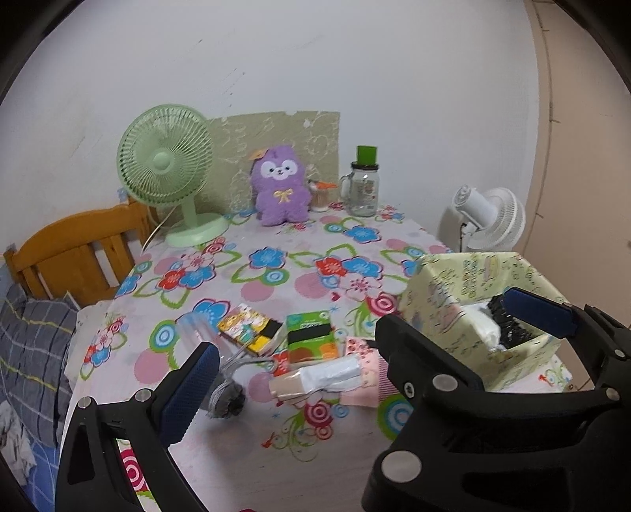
What distance separates point [197, 215] from the camera?
1. 613mm
2. 1071mm

1

distance from camera to point [367, 150]?
1. 534mm
2. 276mm

1

Need to know the nearer one: point [200, 224] or point [164, 293].
1. point [200, 224]
2. point [164, 293]

2

Range to point [501, 126]?
1. 670mm
2. 250mm
3. 409mm

1

Point [500, 178] — depth?
1. 818mm
2. 394mm
3. 91mm
4. 190mm

1

Point [276, 227] is less than 420mm from camera, true?
1. Yes
2. No

2

